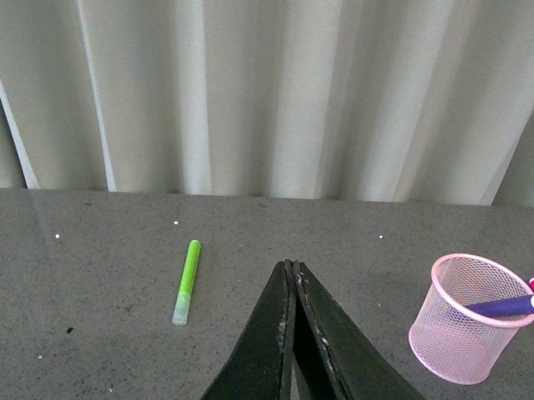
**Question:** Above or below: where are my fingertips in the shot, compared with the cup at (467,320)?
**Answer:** above

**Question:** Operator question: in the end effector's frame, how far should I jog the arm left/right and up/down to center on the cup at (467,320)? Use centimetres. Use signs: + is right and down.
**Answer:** (18, 19)

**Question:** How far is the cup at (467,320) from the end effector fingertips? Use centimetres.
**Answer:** 30

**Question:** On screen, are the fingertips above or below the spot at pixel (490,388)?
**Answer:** above

